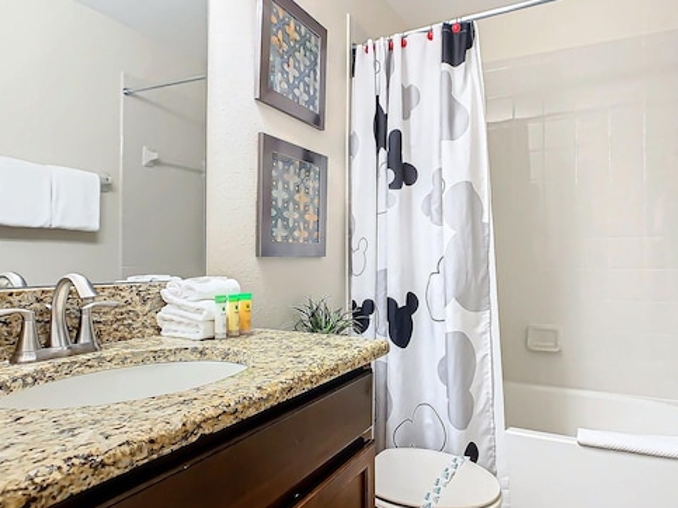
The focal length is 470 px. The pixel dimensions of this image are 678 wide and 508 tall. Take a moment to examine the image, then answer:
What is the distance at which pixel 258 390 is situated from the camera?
69 cm

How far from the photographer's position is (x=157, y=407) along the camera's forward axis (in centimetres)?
62

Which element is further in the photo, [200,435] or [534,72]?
[534,72]

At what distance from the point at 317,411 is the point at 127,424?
0.36m

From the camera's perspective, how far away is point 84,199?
1102 millimetres

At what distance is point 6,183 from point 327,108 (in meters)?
1.25

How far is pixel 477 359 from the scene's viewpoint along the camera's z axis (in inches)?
69.7

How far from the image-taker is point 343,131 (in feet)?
6.75

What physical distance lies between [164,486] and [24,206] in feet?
2.33

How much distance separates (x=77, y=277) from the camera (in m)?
0.97

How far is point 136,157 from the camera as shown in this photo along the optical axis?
4.00 feet

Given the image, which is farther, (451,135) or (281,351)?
(451,135)

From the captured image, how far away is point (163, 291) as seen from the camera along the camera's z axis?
1247 millimetres

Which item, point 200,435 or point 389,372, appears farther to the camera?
point 389,372

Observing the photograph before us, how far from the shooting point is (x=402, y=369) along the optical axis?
6.19 feet

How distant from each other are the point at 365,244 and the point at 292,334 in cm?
82

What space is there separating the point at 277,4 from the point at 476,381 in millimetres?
1526

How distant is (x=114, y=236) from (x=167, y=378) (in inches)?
14.8

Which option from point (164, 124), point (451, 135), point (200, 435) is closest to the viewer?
point (200, 435)

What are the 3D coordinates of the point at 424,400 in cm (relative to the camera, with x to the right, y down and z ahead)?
(35, 59, 185)

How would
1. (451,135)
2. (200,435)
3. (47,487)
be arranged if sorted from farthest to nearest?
(451,135), (200,435), (47,487)

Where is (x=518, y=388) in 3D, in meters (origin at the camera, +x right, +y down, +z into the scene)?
(1.00, 0.74, 2.52)

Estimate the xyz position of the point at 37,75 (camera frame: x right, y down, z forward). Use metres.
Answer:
(-0.60, -0.36, 1.01)
